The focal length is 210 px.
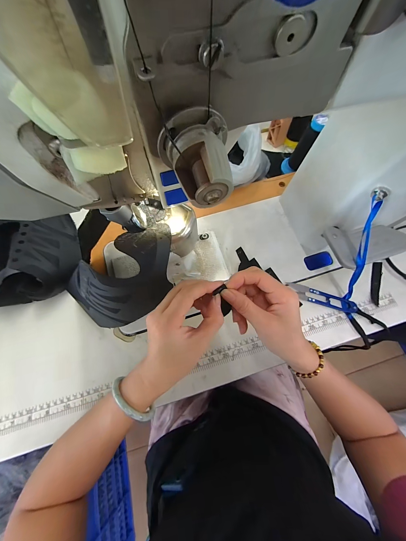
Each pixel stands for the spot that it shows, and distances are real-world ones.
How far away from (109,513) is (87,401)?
75.5 centimetres

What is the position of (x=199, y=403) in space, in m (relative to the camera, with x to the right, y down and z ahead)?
(-0.007, 0.293, 0.464)

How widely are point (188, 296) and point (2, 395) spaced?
1.245 feet

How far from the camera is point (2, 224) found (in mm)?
410

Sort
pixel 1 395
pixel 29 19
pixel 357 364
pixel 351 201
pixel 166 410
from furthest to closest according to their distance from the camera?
1. pixel 357 364
2. pixel 166 410
3. pixel 1 395
4. pixel 351 201
5. pixel 29 19

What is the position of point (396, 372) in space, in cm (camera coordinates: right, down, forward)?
(112.2, 59.1, 121.6)

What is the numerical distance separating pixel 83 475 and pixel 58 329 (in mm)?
229

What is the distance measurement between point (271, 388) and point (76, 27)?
22.79 inches

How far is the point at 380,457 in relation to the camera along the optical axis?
26.2 cm

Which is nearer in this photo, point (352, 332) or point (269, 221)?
point (352, 332)

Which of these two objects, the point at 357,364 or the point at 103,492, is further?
the point at 357,364

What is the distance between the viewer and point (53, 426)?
1.029 ft

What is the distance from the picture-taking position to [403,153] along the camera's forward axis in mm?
195

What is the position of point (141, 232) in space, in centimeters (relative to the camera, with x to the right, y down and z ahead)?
(-6.0, -3.7, 20.4)

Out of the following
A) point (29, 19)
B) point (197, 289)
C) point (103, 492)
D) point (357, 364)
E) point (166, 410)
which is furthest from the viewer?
point (357, 364)

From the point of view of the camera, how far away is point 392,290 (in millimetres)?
380

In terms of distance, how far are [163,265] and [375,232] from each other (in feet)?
1.014

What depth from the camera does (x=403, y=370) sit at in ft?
3.966

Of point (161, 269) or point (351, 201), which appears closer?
point (161, 269)

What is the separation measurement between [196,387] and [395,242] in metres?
0.363

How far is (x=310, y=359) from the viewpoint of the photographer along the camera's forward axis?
0.805 ft

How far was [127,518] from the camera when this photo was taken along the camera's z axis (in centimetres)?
82.7

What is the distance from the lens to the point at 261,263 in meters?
0.391
